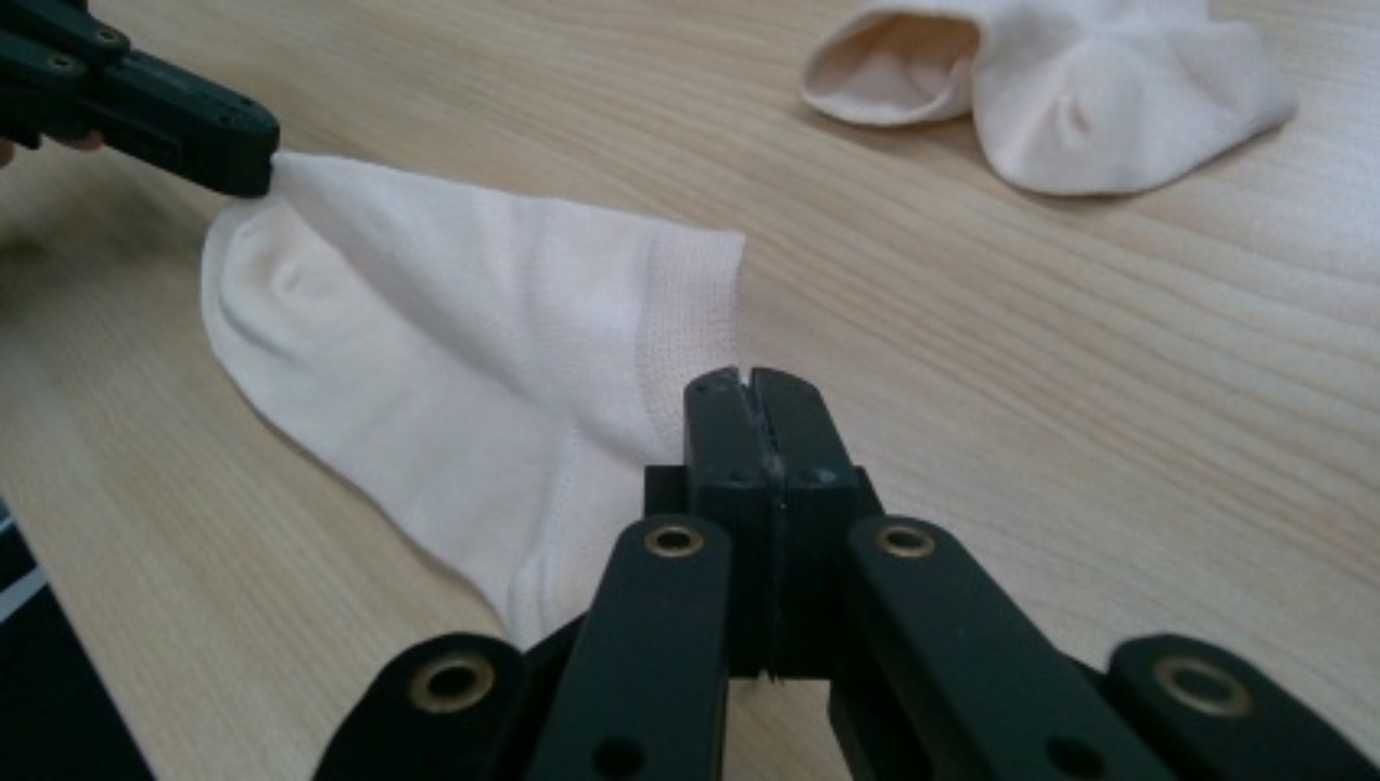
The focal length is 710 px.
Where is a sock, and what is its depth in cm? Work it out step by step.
Position in the image: (467, 333)
Opposite edges: (422, 543), (491, 192)
Span in the image = √((491 − 422)² + (543 − 192)²) = 358 px
Real span ≈ 8.1 cm
Depth = focal length × real span / span in the image = 710 × 8.1 / 358 = 16.1 cm
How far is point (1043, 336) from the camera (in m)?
0.159
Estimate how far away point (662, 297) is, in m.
0.126
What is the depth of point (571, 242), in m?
0.141
